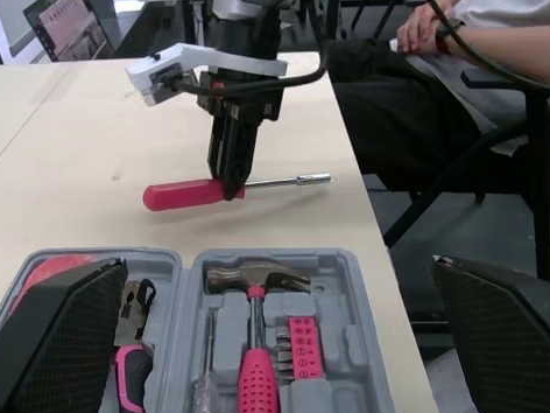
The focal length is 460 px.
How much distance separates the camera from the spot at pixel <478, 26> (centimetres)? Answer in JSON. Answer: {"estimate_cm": 89.9}
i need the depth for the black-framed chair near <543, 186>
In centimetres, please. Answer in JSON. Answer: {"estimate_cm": 97.4}
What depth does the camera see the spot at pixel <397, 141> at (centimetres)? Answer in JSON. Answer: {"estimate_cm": 97.9}
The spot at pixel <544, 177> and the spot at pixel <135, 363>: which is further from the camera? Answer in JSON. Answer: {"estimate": "spot at pixel <544, 177>"}
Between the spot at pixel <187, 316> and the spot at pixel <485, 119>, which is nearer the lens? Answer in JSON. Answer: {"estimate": "spot at pixel <187, 316>"}
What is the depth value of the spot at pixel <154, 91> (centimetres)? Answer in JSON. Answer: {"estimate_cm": 32.9}
